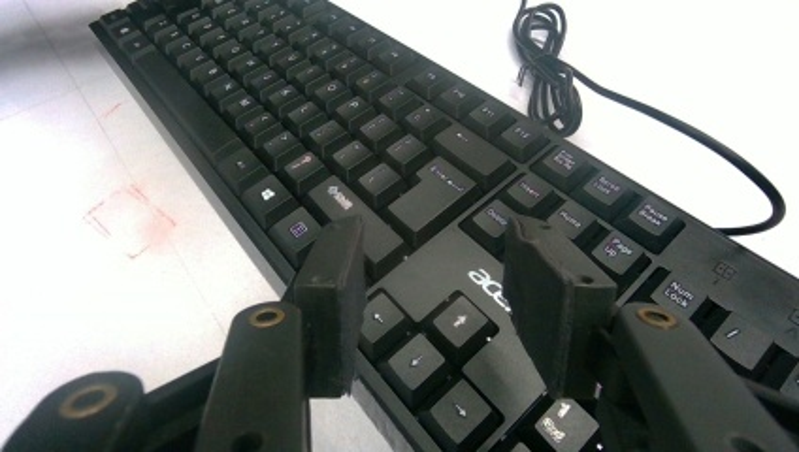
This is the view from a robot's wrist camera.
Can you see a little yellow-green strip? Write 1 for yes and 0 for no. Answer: 0
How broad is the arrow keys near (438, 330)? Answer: ~0.017 m
